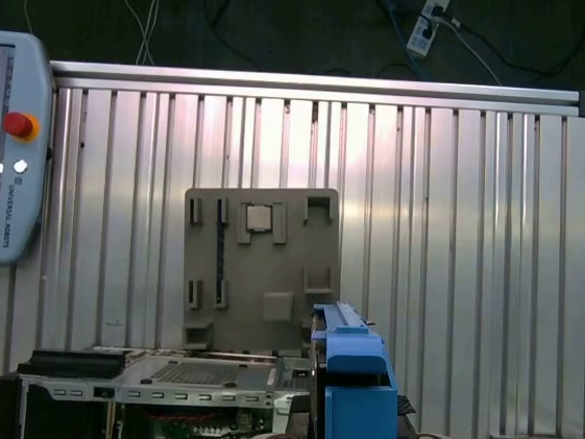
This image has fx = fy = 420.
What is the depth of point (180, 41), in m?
1.427
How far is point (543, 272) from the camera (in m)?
0.581
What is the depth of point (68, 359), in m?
0.415
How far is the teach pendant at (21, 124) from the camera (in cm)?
54.0
